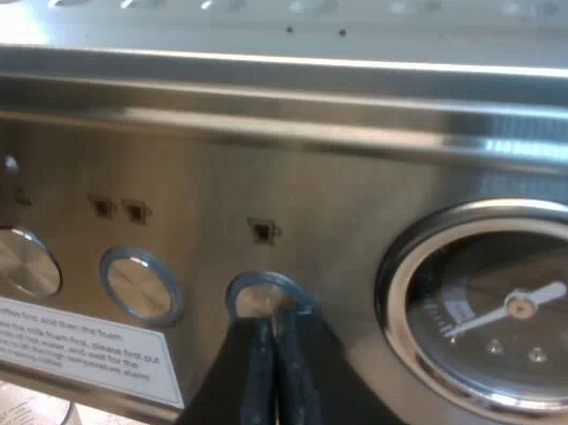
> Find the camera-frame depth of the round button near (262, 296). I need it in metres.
Approximately 0.123 m
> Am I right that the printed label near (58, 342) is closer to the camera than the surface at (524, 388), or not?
Nope
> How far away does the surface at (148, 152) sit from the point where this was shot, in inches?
Approximately 4.5 in
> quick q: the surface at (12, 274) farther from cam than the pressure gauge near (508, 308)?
Yep
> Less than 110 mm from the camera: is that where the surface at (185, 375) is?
Nope
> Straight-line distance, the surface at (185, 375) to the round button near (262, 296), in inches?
Approximately 1.4 in
